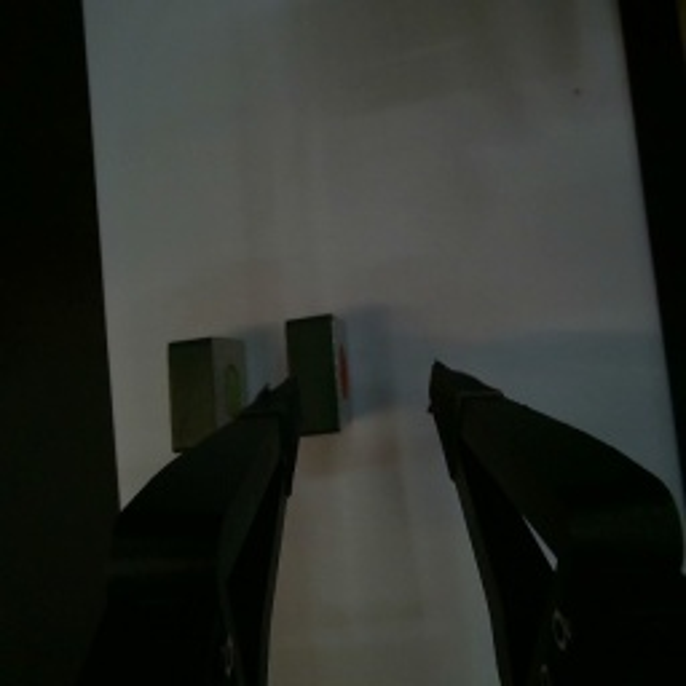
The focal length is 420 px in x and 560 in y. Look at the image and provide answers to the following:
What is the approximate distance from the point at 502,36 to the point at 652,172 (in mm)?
84

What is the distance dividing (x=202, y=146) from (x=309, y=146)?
0.059 meters

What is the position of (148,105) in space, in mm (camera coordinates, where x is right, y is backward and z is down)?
(-109, -230, -99)

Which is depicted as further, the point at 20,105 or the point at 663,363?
the point at 20,105

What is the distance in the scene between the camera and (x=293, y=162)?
0.217 m

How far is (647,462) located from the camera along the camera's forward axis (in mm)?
185

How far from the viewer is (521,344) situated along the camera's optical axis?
0.196 meters

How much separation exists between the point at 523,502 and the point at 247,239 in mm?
173

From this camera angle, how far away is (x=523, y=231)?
19.8 cm

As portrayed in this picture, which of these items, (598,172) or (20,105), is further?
(20,105)

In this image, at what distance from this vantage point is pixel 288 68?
21.9 cm

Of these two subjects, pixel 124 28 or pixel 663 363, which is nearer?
pixel 663 363

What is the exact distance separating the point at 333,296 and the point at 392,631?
125 mm

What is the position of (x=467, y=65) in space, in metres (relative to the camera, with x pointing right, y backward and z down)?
(0.060, -0.204, -0.102)

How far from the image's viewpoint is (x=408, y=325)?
0.204 meters

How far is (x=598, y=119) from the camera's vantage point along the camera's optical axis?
0.194 meters

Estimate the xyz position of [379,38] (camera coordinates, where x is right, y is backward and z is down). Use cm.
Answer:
(1.7, -21.1, -11.6)

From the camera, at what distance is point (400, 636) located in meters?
0.199

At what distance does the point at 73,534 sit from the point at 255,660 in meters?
0.186

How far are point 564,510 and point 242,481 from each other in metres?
0.060

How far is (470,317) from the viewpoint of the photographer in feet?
0.657
